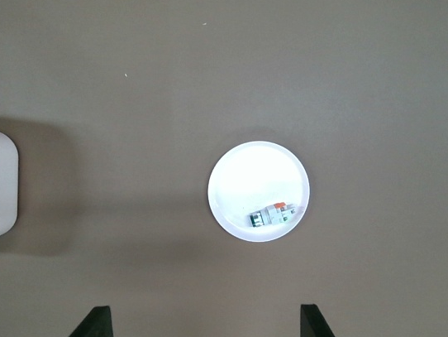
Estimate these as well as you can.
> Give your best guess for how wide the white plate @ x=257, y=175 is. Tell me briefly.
Best guess: 18.6 centimetres.
